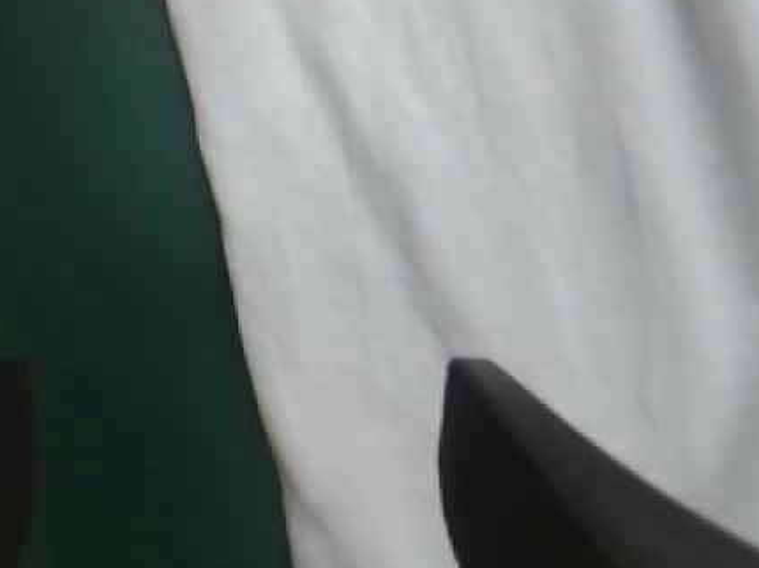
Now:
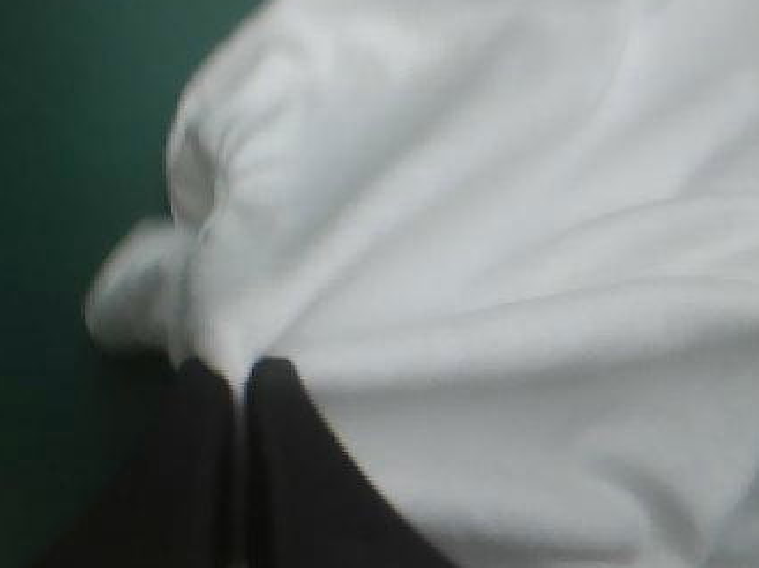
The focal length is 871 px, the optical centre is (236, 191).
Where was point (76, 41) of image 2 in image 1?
out of view
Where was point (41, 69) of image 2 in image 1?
out of view
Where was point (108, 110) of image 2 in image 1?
out of view
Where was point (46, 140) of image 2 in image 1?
out of view
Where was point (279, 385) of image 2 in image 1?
on the gripper
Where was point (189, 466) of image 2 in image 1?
on the gripper
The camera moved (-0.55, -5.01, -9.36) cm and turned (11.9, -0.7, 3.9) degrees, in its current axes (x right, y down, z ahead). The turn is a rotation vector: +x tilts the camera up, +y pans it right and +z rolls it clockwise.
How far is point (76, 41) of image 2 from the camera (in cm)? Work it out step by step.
In image 1: out of view, so can't triangulate
Estimated depth: about 36.8 cm
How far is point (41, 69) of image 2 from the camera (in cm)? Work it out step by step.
In image 1: out of view, so can't triangulate
Estimated depth: about 36.5 cm
